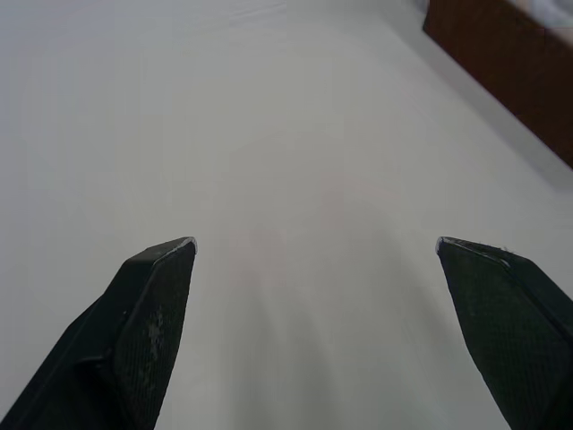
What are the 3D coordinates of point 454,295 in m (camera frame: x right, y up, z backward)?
(0.044, -0.021, -0.092)

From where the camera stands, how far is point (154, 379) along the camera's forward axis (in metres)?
0.068

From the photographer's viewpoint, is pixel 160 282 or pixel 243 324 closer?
pixel 160 282

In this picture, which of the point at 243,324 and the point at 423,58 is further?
the point at 423,58

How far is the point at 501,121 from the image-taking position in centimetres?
23.5

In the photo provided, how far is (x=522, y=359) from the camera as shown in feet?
0.218

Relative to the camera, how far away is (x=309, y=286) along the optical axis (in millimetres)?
178

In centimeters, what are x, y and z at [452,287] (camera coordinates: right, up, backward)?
(4.3, -1.9, -9.3)

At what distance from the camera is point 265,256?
0.615 feet

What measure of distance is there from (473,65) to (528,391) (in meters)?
0.240

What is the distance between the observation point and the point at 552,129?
0.208m

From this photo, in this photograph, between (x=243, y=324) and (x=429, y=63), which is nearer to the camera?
(x=243, y=324)

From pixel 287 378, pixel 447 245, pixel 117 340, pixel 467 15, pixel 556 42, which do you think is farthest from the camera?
pixel 467 15

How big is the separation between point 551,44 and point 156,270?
0.239m

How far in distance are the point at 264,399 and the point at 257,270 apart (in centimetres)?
6.0

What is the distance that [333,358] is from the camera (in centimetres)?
15.9

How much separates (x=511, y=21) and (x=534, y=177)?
0.095 meters

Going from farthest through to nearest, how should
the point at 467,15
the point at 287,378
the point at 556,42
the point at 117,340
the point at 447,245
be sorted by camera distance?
1. the point at 467,15
2. the point at 556,42
3. the point at 287,378
4. the point at 447,245
5. the point at 117,340

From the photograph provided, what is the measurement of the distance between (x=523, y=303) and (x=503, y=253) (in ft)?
0.049

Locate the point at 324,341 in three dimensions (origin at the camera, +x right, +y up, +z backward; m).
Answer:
(0.017, -0.058, -0.164)

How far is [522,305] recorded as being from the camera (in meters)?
0.066

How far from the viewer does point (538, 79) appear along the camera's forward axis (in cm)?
20.7

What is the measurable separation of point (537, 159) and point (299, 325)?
18.2 centimetres
